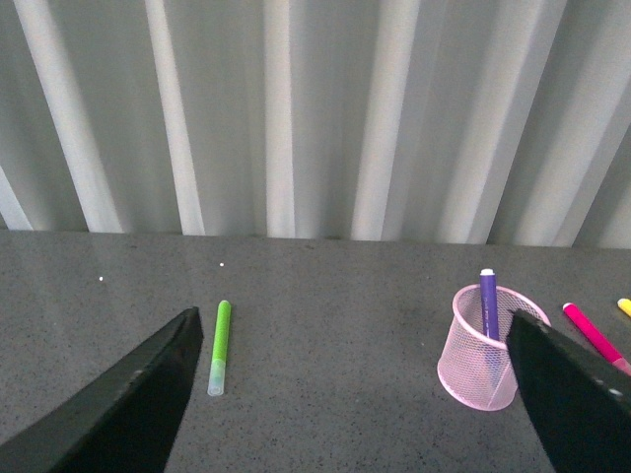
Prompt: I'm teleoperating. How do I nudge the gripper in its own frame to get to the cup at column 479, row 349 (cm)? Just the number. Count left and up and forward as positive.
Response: -14.2, -19.6, 18.5

